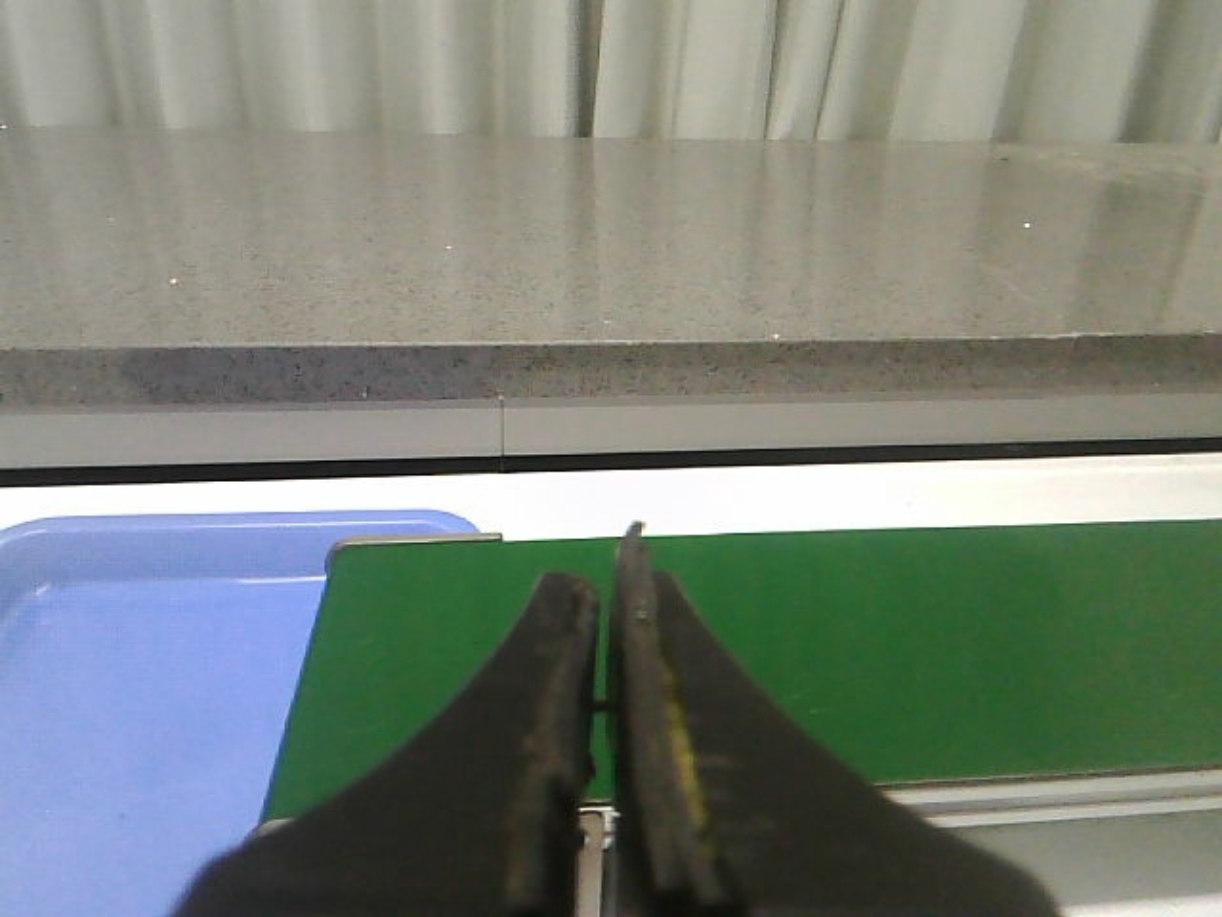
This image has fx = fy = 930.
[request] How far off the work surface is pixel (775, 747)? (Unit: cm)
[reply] 18.1
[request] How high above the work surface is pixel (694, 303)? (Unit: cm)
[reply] 0.0
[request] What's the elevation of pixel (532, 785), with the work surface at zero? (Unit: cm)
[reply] 18.2
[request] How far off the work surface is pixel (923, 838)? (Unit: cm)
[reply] 18.4
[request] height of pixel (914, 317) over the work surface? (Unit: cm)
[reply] 0.0
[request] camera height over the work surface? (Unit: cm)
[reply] 23.9
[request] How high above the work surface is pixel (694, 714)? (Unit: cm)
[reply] 17.9
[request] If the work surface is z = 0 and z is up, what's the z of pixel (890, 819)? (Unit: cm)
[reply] 18.4
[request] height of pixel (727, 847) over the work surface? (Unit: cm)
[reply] 18.5
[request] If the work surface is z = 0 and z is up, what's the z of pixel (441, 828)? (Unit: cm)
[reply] 18.4
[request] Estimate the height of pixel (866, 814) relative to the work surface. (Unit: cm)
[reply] 18.4
